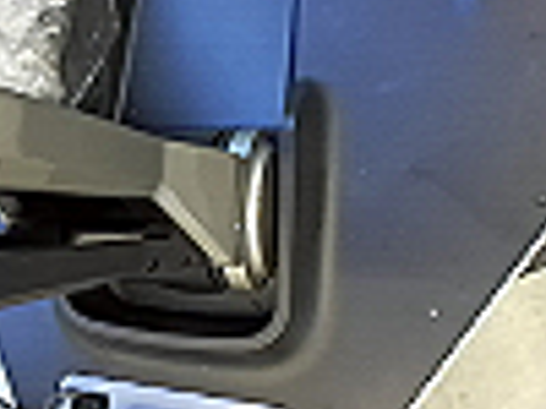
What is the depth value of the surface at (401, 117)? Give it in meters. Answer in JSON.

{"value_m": 0.382}

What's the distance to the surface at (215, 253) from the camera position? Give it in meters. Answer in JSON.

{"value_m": 0.303}

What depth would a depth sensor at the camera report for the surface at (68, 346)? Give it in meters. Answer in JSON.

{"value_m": 0.457}

